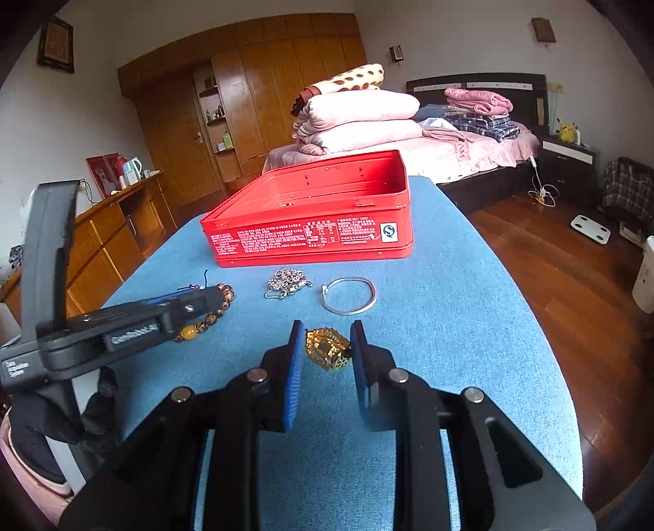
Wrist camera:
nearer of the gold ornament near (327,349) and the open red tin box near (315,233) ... the gold ornament
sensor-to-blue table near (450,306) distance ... 18 cm
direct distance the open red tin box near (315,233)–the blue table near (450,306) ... 14 cm
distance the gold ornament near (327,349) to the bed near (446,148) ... 132 cm
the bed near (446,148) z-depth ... 109 cm
